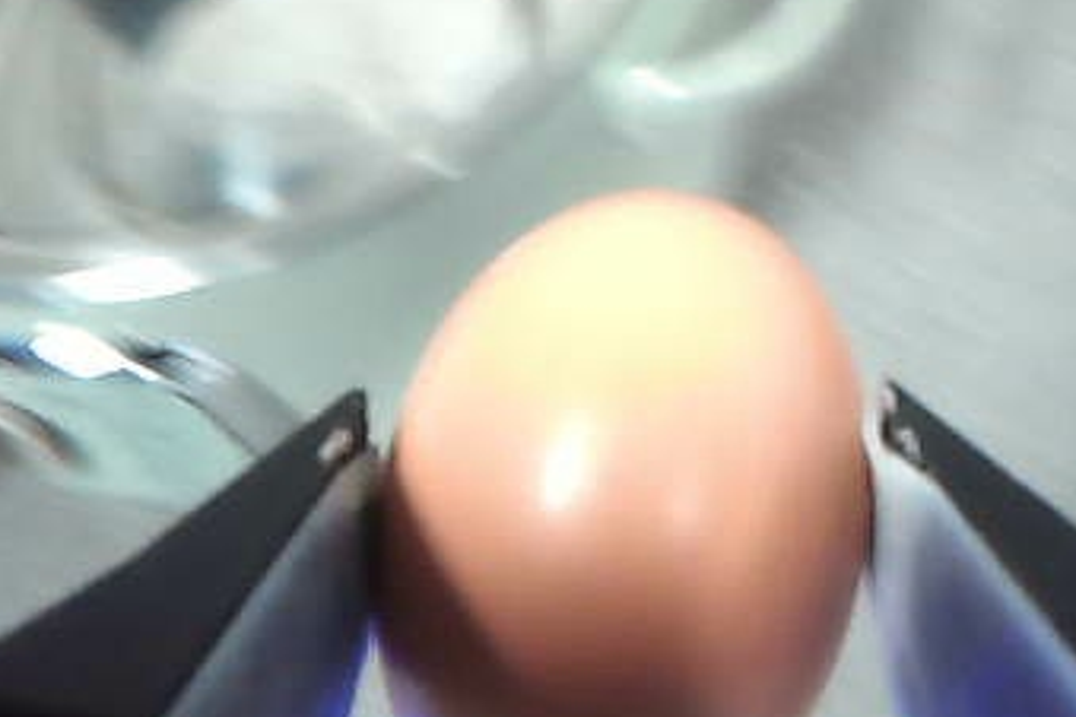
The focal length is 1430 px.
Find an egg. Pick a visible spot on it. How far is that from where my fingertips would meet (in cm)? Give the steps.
Where the fingertips would meet: pixel (620, 426), depth ~ 13.4 cm
Egg: pixel (630, 521), depth ~ 10.5 cm
Ahead = object depth - fingertip depth = 10.5 - 13.4 = -2.9 cm
Right of the fingertips ~ 0.1 cm
Down from the fingertips ~ 0.1 cm
Straight-line distance = sqrt(ahead**2 + right**2 + down**2) = sqrt((-2.9)**2 + 0.1**2 + 0.1**2) = 2.9 cm
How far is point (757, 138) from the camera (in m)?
0.420
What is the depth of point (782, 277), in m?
0.125
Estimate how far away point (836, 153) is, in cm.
41.4
